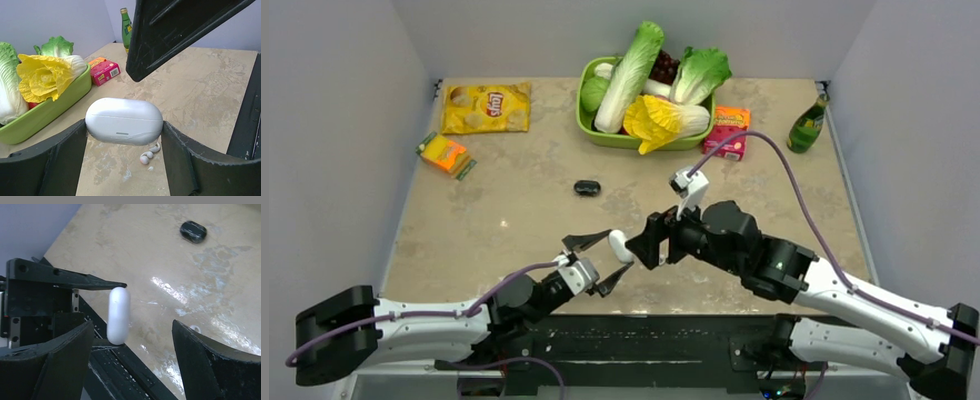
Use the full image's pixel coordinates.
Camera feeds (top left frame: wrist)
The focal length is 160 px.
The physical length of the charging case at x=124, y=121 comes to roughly 0.064 meters.
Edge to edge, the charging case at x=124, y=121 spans 0.037 meters.
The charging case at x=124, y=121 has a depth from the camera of 0.128 meters.
